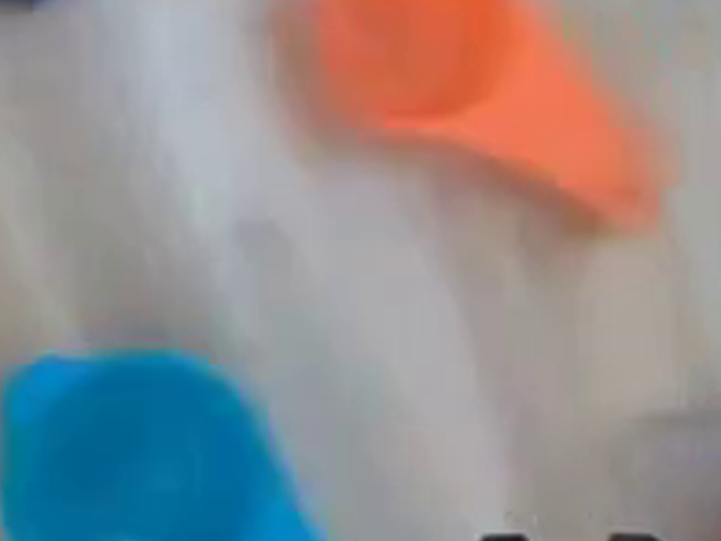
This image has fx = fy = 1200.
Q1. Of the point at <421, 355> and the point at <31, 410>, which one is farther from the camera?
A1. The point at <421, 355>

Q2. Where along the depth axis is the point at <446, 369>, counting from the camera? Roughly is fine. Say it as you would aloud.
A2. Thirty-seven centimetres

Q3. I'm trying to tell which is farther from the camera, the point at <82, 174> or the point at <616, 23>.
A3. The point at <616, 23>

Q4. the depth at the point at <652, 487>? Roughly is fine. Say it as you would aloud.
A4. Thirty-nine centimetres

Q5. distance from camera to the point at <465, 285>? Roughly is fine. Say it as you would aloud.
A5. Thirty-seven centimetres

